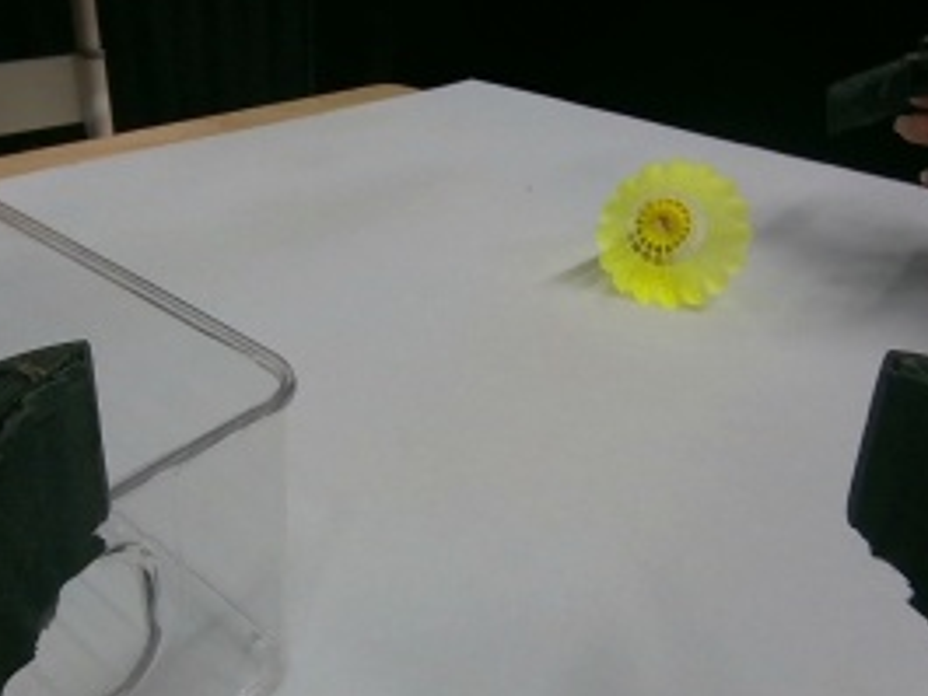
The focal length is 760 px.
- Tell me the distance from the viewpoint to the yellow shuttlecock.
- 33.8 centimetres
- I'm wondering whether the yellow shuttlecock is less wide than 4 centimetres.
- No
